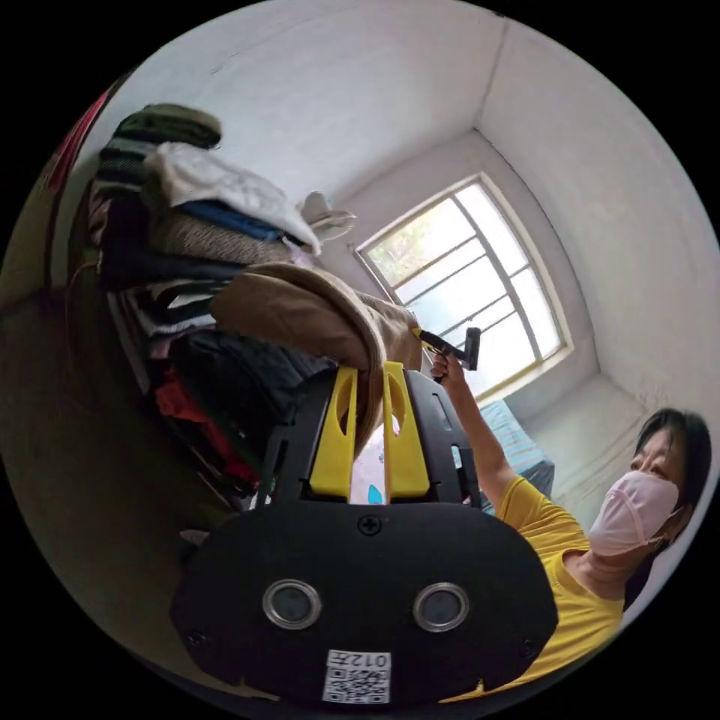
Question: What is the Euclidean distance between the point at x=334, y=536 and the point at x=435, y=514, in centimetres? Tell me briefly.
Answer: From the point at x=334, y=536 to the point at x=435, y=514 it is 2.8 centimetres.

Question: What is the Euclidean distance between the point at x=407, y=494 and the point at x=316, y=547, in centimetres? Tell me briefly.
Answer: From the point at x=407, y=494 to the point at x=316, y=547 it is 3.4 centimetres.

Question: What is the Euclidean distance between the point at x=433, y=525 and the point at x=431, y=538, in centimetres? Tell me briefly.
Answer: From the point at x=433, y=525 to the point at x=431, y=538 it is 0.4 centimetres.

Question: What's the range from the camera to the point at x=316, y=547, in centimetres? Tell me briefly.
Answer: The z-distance from the camera to the point at x=316, y=547 is 4.1 centimetres.

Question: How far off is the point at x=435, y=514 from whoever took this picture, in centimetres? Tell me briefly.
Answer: Relative to the camera, the point at x=435, y=514 sits at a depth of 4.8 centimetres.

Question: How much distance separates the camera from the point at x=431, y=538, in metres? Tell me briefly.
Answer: The estimated depth of the point at x=431, y=538 from the camera is 0.043 metres.

